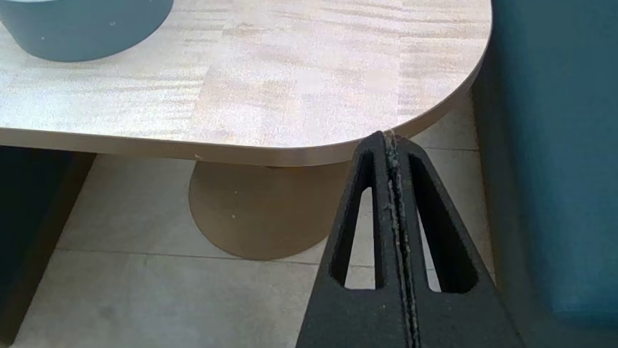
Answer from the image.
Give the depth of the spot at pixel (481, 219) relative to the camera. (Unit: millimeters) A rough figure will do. ~992 millimeters.
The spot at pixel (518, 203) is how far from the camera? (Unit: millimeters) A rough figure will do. ~687 millimeters.
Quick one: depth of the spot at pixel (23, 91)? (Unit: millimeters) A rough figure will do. ~329 millimeters.
